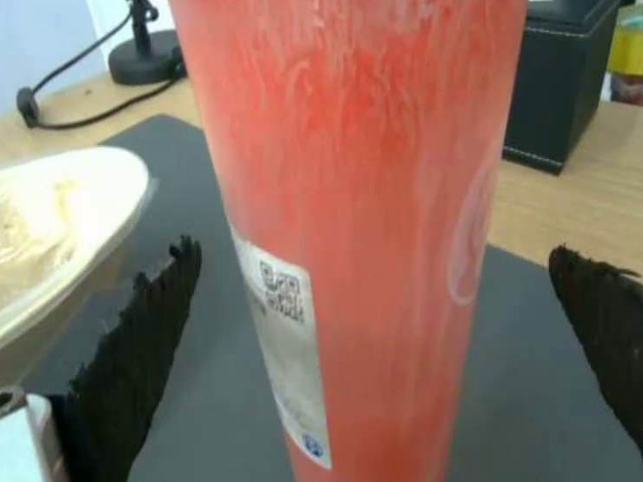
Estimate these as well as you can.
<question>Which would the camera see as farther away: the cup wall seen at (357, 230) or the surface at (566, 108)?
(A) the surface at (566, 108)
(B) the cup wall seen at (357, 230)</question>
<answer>A</answer>
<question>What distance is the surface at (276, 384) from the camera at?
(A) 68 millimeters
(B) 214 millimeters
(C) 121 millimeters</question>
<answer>C</answer>
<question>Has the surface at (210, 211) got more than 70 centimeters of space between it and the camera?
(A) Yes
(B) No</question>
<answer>B</answer>
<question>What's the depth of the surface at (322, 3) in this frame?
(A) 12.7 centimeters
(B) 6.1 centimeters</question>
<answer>B</answer>
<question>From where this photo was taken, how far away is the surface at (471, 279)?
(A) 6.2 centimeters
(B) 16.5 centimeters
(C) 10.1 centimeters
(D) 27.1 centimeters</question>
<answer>C</answer>
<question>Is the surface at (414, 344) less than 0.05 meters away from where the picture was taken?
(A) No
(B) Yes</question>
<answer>A</answer>
